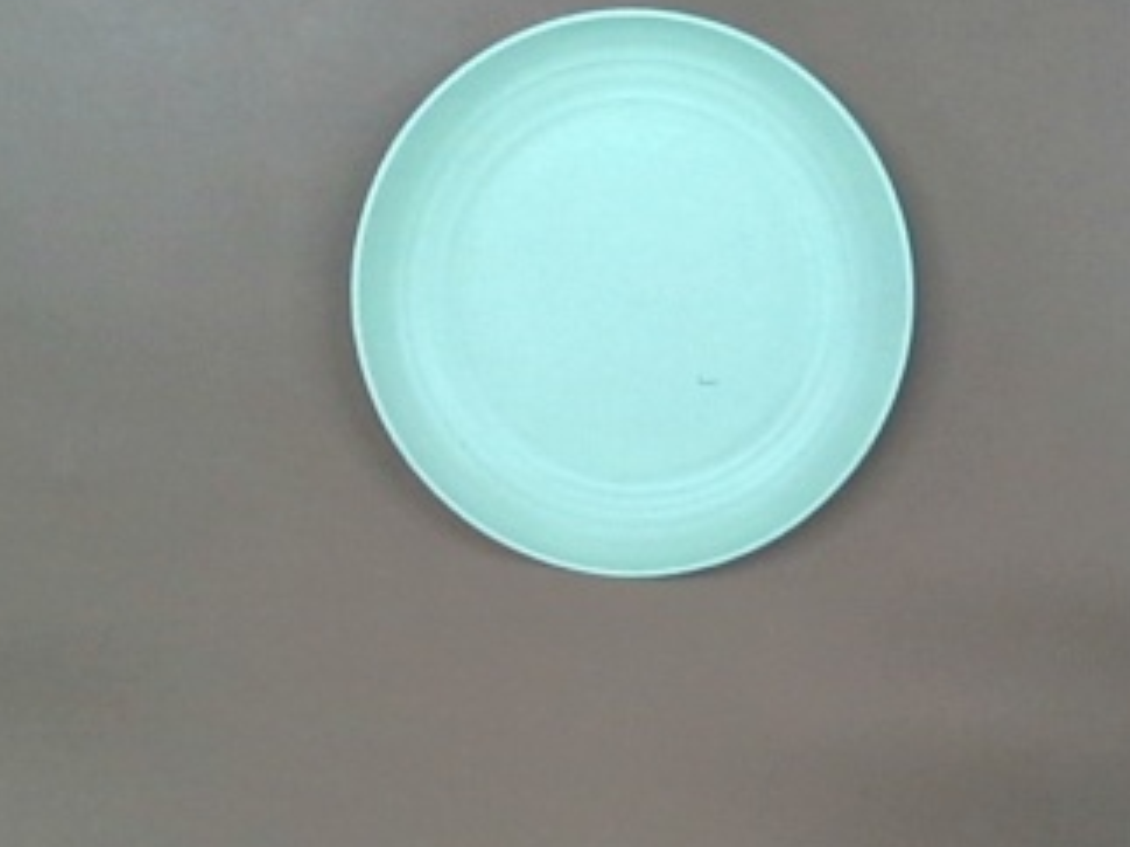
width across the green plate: 228 mm.
